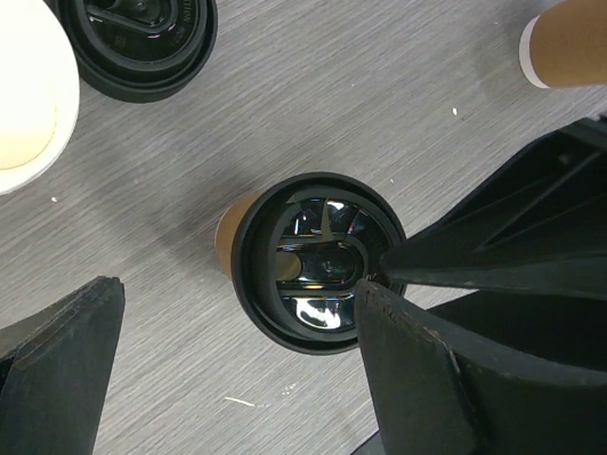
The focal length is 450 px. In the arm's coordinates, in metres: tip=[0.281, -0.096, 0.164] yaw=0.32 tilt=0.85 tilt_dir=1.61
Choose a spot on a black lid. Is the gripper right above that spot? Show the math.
Black lid: pixel (313, 236)
Spot straight below the gripper: (168, 244)
Error right in the image ≈ 0.050 m
Error up in the image ≈ 0.013 m
Image right, in the arm's axes = (cos(yaw), sin(yaw)) = (cos(0.32), sin(0.32)) = (0.949, 0.315)
Image up, in the arm's axes = (-sin(yaw), cos(yaw)) = (-0.315, 0.949)
Move = error right * image right + error up * image up = 0.050 * (0.949, 0.315) + 0.013 * (-0.315, 0.949) = (0.043, 0.028) m
New position = tip + move = (0.281, -0.096) + (0.043, 0.028) = (0.324, -0.068) m
Distance to move = sqrt(0.043^2 + 0.028^2) = 0.051 m
Lined up (within 0.02 m)? 0.051 >= 0.02, so no
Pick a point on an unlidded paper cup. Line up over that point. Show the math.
Unlidded paper cup: pixel (567, 41)
Spot straight below the gripper: (168, 244)
Error right in the image ≈ 0.288 m
Error up in the image ≈ 0.148 m
Image right, in the arm's axes = (cos(yaw), sin(yaw)) = (cos(0.32), sin(0.32)) = (0.949, 0.315)
Image up, in the arm's axes = (-sin(yaw), cos(yaw)) = (-0.315, 0.949)
Move = error right * image right + error up * image up = 0.288 * (0.949, 0.315) + 0.148 * (-0.315, 0.949) = (0.227, 0.231) m
New position = tip + move = (0.281, -0.096) + (0.227, 0.231) = (0.508, 0.135) m
Distance to move = sqrt(0.227^2 + 0.231^2) = 0.324 m
Already lined up (within 0.02 m)? 0.324 >= 0.02, so no
